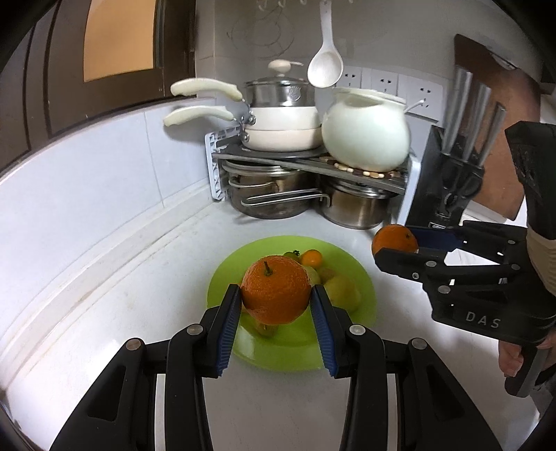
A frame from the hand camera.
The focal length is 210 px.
distance camera the green plate @ 361,278
Tell me briefly.
Depth: 27.9 centimetres.
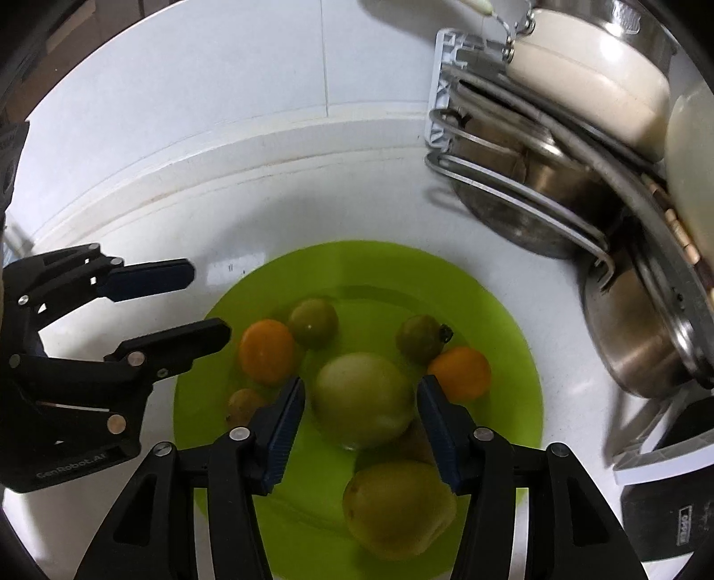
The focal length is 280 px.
distance camera the large pale green fruit @ 363,399
Tell me briefly.
Depth: 10.2 centimetres.
